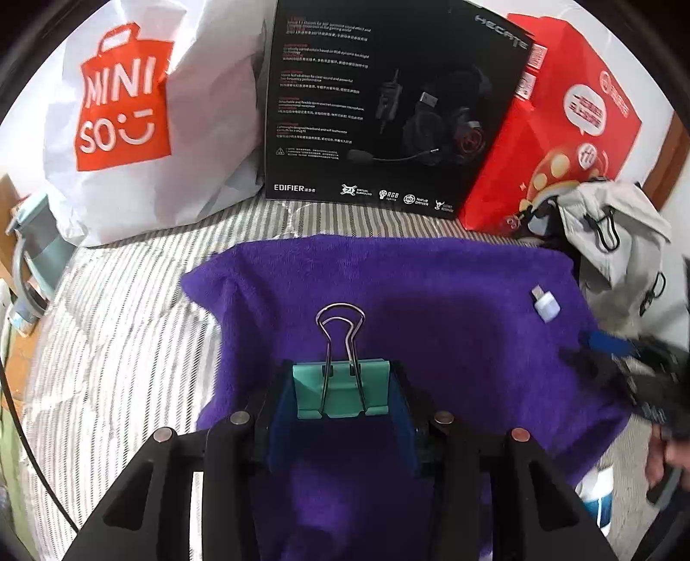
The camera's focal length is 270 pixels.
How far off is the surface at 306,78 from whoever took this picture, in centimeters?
14.9 centimeters

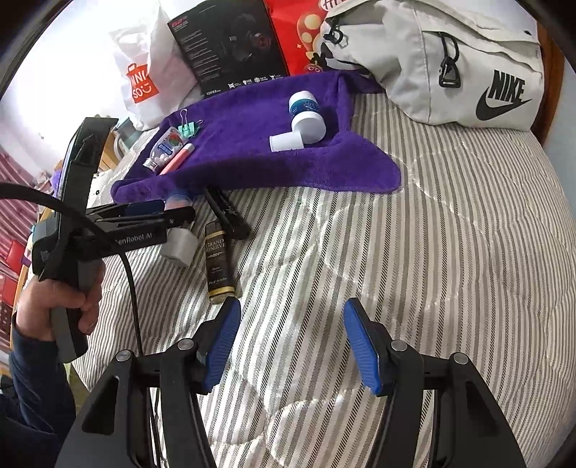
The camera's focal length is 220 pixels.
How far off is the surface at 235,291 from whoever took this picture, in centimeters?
17.2 centimeters

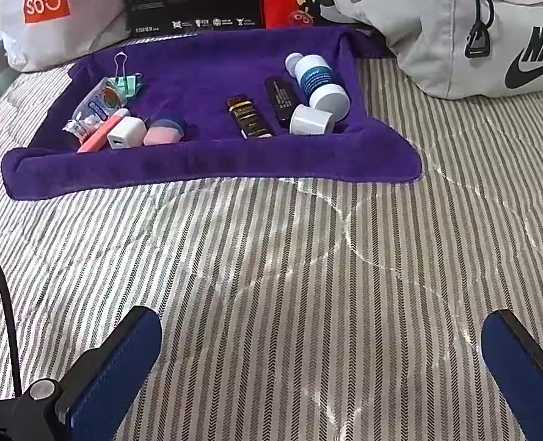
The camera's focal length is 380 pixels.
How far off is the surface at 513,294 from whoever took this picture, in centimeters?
22.4 centimeters

